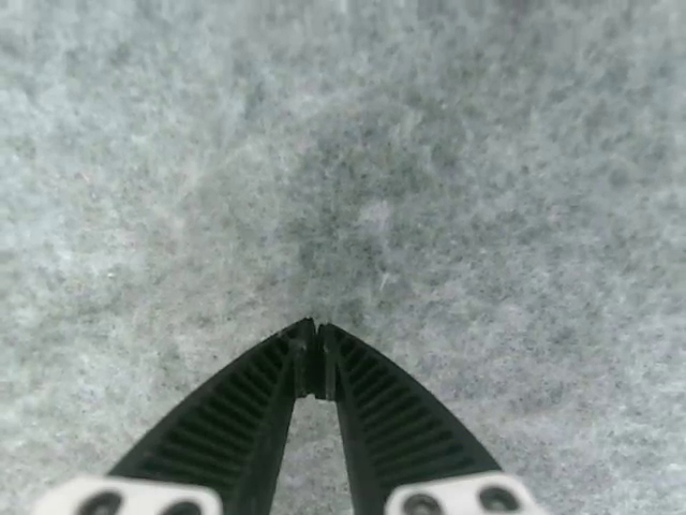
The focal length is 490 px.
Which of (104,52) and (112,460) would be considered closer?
(104,52)

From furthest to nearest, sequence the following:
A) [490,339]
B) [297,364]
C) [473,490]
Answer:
[490,339]
[297,364]
[473,490]

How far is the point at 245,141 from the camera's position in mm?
125

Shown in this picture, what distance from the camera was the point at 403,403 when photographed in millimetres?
99

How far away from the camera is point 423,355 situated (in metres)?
0.141

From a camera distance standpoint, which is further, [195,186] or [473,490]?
[195,186]

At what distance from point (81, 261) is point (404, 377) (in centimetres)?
9.1

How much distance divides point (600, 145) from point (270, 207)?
0.088 metres

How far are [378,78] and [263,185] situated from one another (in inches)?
1.57

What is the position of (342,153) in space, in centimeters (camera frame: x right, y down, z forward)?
(0.1, -2.6, 12.6)

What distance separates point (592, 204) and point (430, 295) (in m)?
0.049

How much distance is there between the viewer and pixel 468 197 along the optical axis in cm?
13.0

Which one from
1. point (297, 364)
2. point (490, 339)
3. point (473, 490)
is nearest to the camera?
point (473, 490)

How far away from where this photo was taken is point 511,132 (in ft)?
0.415

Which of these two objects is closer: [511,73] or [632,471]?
[511,73]

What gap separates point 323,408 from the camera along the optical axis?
14.4cm

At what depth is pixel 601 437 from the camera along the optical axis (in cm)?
14.7

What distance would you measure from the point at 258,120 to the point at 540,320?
0.095 m

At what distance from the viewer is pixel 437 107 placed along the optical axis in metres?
0.124

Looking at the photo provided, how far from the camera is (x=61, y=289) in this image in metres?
0.135

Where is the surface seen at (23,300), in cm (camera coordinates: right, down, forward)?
(-8.7, 1.3, 13.6)

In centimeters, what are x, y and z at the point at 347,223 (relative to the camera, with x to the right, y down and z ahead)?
(0.3, -0.8, 13.1)

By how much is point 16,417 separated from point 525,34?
0.177m
